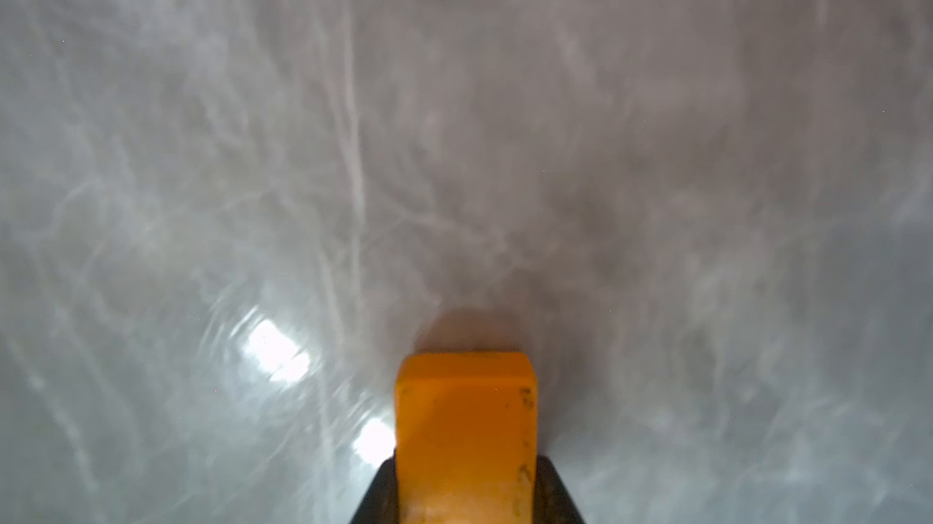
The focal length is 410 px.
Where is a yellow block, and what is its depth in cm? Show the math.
Position in the image: (467, 398)
Endpoints: (398, 486), (532, 486)
Size in the image = 532 − 398 = 134 px
True size ≈ 2.7 cm
Distance = focal length × true size ÷ size in the image = 410 × 2.7 ÷ 134 = 8.3 cm
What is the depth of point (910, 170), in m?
0.082
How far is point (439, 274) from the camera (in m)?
0.091
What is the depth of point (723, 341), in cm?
9.2
